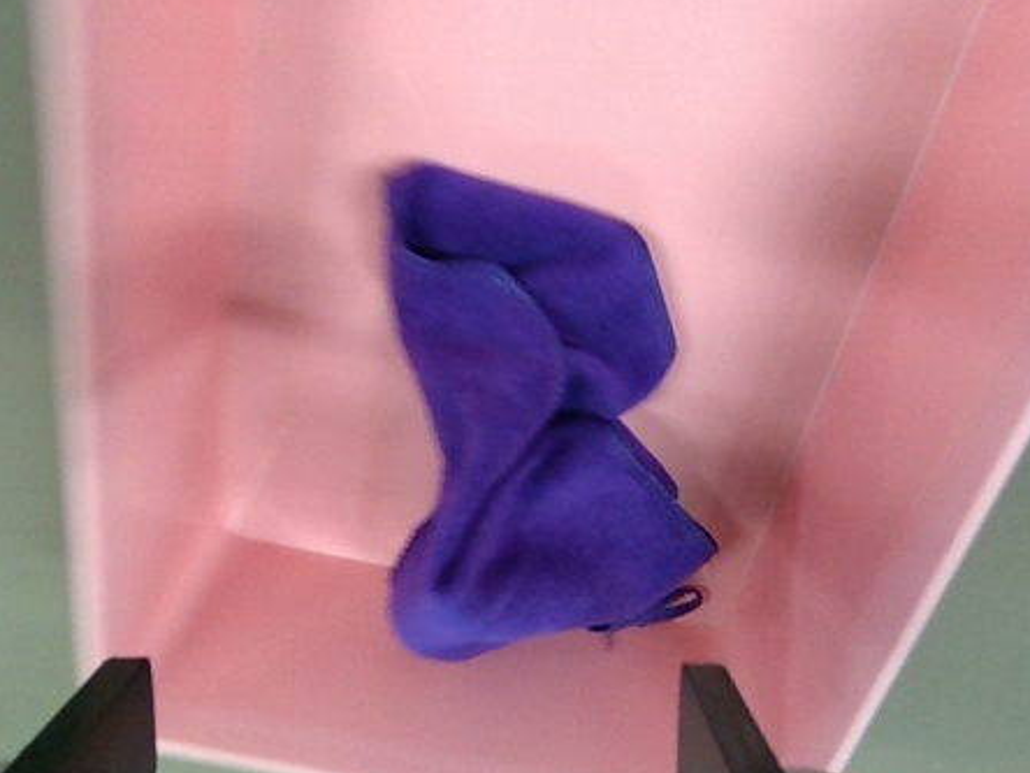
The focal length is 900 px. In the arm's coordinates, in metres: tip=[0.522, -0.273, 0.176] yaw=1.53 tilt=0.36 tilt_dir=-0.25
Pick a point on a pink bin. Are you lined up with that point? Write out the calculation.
Pink bin: at (898, 261)
Spot straight below the gripper: (482, 334)
Gap right in the image: about 0.136 m
Gap up in the image: about 0.021 m
Image right, in the arm's axes = (cos(yaw), sin(yaw)) = (cos(1.53), sin(1.53)) = (0.041, 0.999)
Image up, in the arm's axes = (-sin(yaw), cos(yaw)) = (-0.999, 0.041)
Move = gap right * image right + gap up * image up = 0.136 * (0.041, 0.999) + 0.021 * (-0.999, 0.041) = (-0.015, 0.137) m
Goal = tip + move = (0.522, -0.273) + (-0.015, 0.137) = (0.507, -0.136) m
Distance to move = sqrt((-0.015)^2 + 0.137^2) = 0.138 m
Lined up (within 0.02 m)? 0.138 >= 0.02, so no
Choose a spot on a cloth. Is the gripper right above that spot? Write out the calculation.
Cloth: at (539, 470)
Spot straight below the gripper: (482, 334)
Gap right in the image: about 0.020 m
Gap up in the image: about -0.046 m
Image right, in the arm's axes = (cos(yaw), sin(yaw)) = (cos(1.53), sin(1.53)) = (0.041, 0.999)
Image up, in the arm's axes = (-sin(yaw), cos(yaw)) = (-0.999, 0.041)
Move = gap right * image right + gap up * image up = 0.020 * (0.041, 0.999) + (-0.046) * (-0.999, 0.041) = (0.047, 0.018) m
Goal = tip + move = (0.522, -0.273) + (0.047, 0.018) = (0.569, -0.255) m
Distance to move = sqrt(0.047^2 + 0.018^2) = 0.050 m
Lined up (within 0.02 m)? 0.050 >= 0.02, so no
